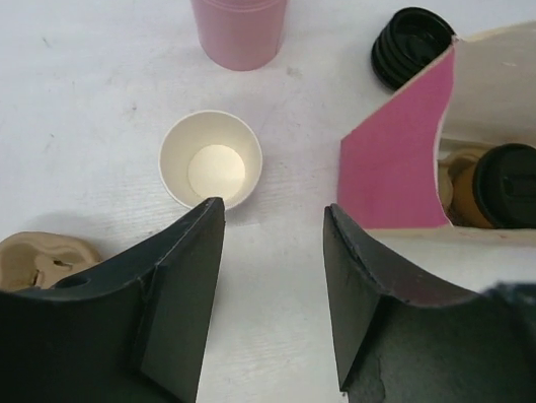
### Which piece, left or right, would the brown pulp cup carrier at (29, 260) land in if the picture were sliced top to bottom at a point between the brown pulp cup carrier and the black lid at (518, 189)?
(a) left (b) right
a

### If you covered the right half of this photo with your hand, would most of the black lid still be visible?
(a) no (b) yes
a

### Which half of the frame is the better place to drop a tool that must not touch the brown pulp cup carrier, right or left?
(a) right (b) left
a

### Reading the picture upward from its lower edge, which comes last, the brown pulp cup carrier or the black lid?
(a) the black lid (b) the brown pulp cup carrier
a

